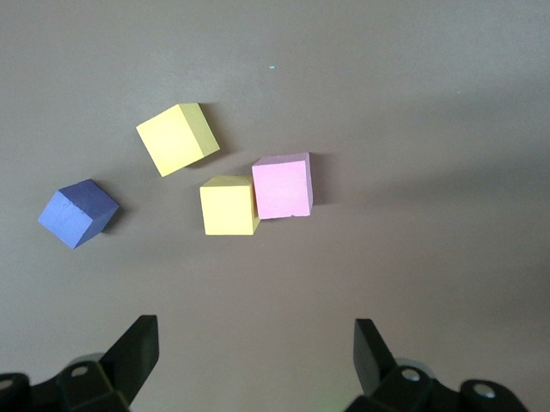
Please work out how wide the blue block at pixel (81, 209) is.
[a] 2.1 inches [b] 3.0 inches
[b] 3.0 inches
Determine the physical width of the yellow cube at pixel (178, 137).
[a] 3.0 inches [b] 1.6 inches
[a] 3.0 inches
